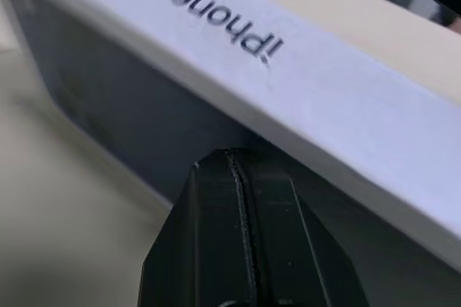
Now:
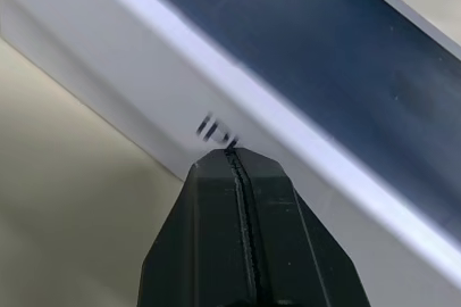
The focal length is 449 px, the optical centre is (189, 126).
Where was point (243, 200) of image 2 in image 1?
on the gripper
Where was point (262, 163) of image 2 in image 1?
on the gripper
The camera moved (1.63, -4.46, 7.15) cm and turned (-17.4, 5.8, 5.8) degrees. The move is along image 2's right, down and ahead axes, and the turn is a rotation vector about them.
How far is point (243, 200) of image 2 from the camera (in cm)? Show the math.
Same point in image 1: it moves with the camera, so can't triangulate
Estimated depth ~ 7.0 cm
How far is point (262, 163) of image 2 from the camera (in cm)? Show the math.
Same point in image 1: it moves with the camera, so can't triangulate
Estimated depth ~ 8.4 cm
